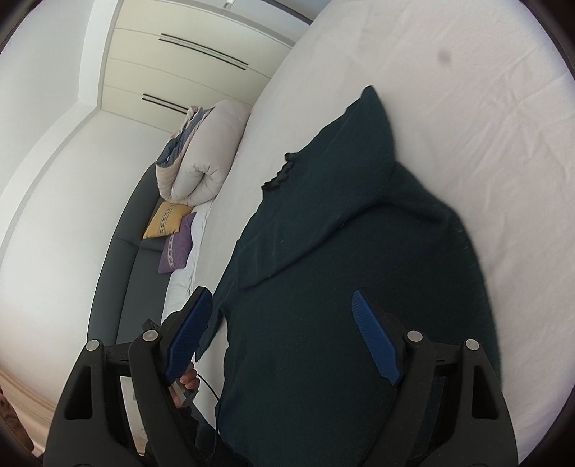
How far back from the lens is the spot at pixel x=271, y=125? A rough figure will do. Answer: about 0.80 m
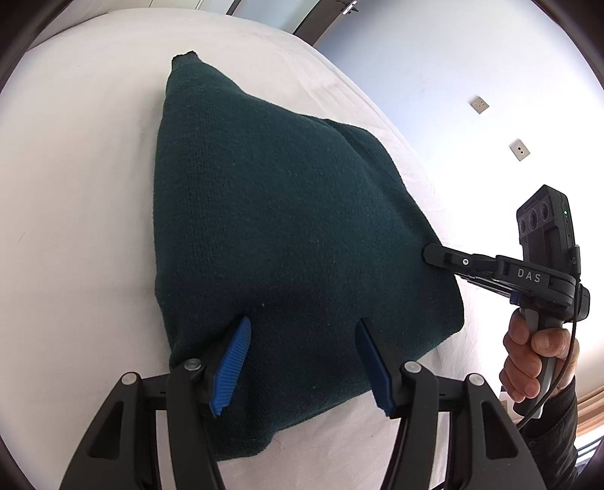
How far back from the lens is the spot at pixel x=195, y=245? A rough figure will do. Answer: about 0.10 m
